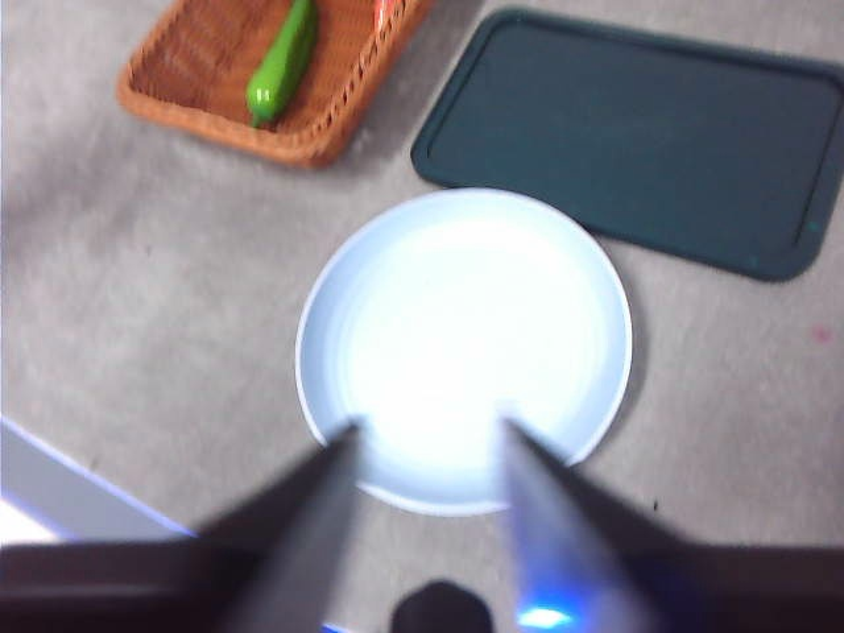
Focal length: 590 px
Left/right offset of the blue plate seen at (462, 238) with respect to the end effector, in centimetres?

right: 2

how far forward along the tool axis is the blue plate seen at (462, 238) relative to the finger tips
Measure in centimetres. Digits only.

28

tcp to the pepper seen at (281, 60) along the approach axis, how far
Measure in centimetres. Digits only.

36

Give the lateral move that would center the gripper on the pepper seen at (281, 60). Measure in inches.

left: 4

